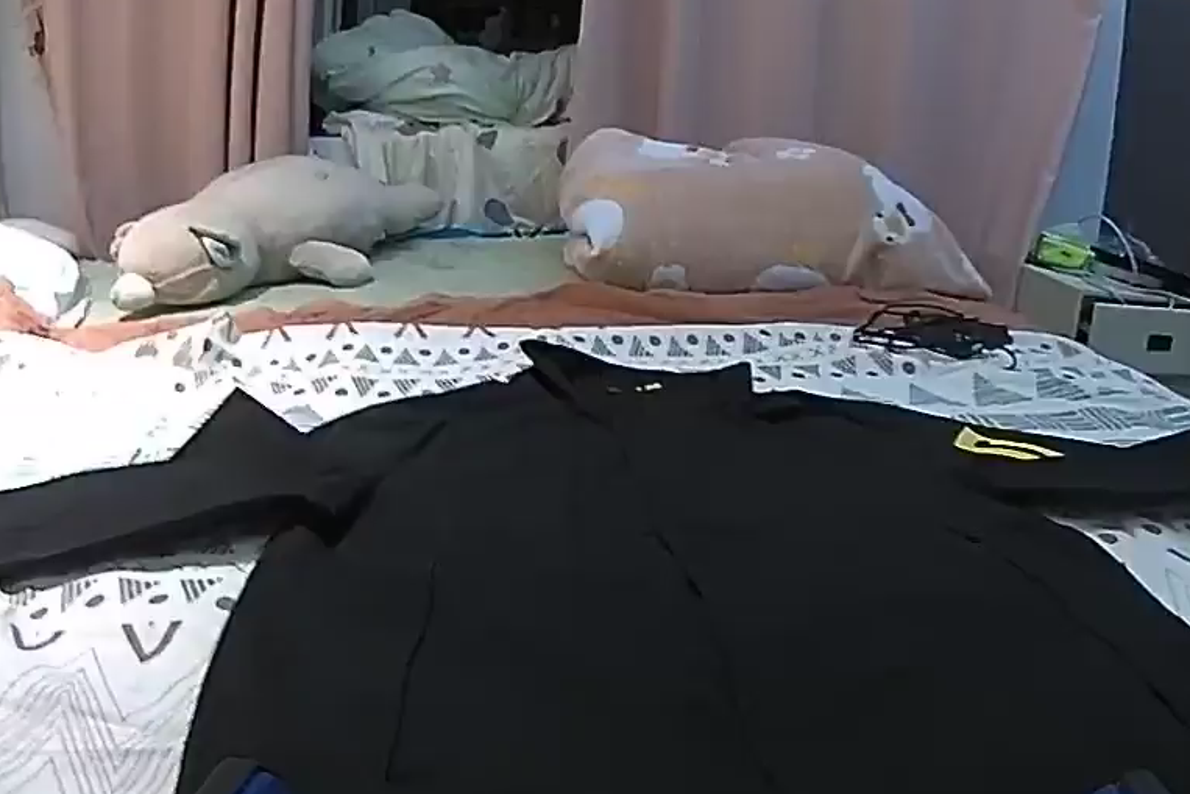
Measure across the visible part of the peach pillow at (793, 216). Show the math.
True span ≈ 59.5 cm
Opposite edges: (562, 205), (944, 224)
Span in the image = √((944 - 562)² + (224 - 205)²) = 382 px
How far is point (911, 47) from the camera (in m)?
1.756
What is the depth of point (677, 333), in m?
1.108
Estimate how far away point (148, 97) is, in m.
1.529
